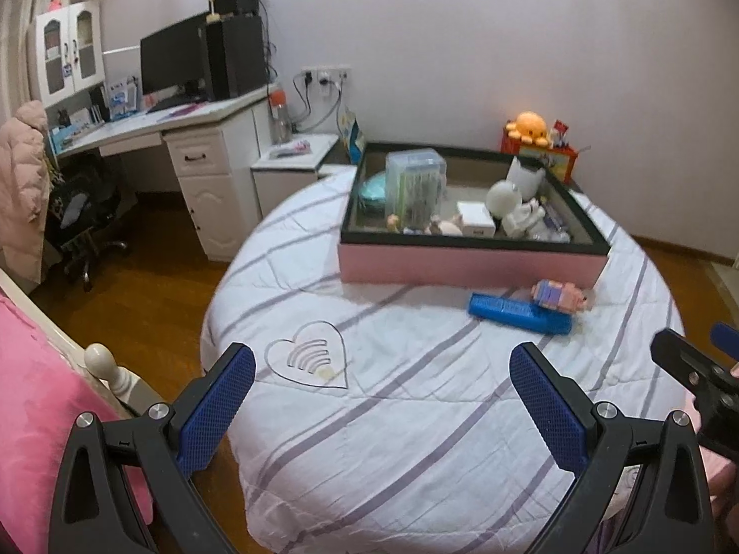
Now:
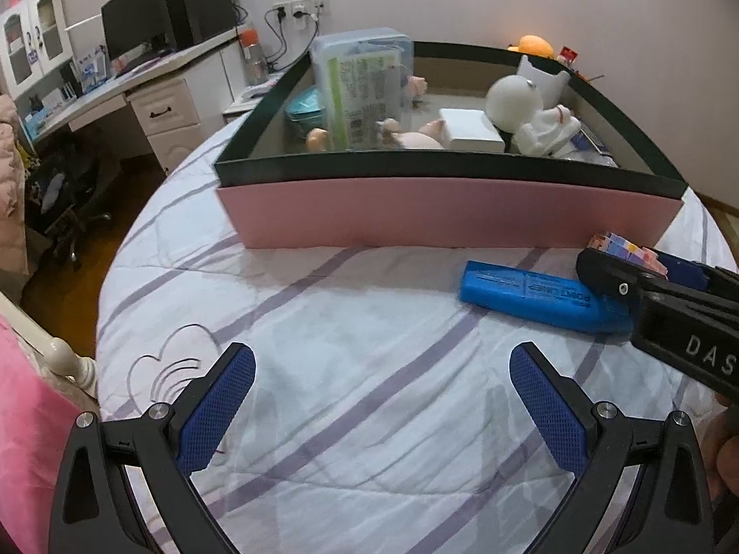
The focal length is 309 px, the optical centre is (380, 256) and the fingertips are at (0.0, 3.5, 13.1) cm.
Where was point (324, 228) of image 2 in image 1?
[394, 273]
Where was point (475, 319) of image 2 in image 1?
[477, 322]
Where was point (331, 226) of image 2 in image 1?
[398, 272]
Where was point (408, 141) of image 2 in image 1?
[444, 228]
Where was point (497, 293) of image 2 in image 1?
[488, 309]
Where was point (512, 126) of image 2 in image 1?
[501, 215]
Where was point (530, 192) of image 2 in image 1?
[510, 257]
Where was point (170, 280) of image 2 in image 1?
[291, 297]
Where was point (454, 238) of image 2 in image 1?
[466, 281]
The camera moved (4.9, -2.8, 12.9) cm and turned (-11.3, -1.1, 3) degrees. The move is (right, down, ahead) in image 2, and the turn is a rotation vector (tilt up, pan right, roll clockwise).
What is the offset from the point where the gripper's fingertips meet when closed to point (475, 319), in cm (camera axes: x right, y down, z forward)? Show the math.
Match in image 1: (477, 322)
Lens distortion: small
Corrected for the turn = (477, 322) rotated by (11.3, 1.1, -3) degrees = (483, 255)
Shift in y = 255 − 319 = -64 px
Pixels from centre = 255 − 256 = -1 px
Depth = (focal length × move down − pixels from centre × move ahead) ÷ shift = (309 × (-2.8) − (-1) × 12.9) ÷ (-64) = (-865.2 − (-12.9)) ÷ (-64) = -852.3 ÷ (-64) = 13.3 cm
Right of the camera ≈ 4.3 cm
Down from the camera ≈ 2.8 cm
Offset = (right, down, depth) − fingertips = (4.3, 2.8, 13.3) − (0.0, 3.5, 13.1) = (4.3, -0.7, 0.2) cm
Is that point where the fingertips would close? maybe
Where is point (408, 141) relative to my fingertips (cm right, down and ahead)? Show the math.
Match in image 1: (444, 228)
Lens distortion: small
Corrected for the turn = (444, 228) rotated by (11.3, 1.1, -3) degrees = (450, 161)
Shift in x = 450 − 408 = 42 px
Pixels from centre = 450 − 380 = 70 px
Depth = (focal length × move right − pixels from centre × move ahead) ÷ shift = (309 × 4.9 − 70 × 12.9) ÷ 42 = (1514.1 − 903) ÷ 42 = 611.1 ÷ 42 = 14.6 cm
Right of the camera ≈ 1.4 cm
Down from the camera ≈ -5.7 cm
Offset = (right, down, depth) − fingertips = (1.4, -5.7, 14.6) − (0.0, 3.5, 13.1) = (1.4, -9.2, 1.5) cm
Is that point where the fingertips would close? no
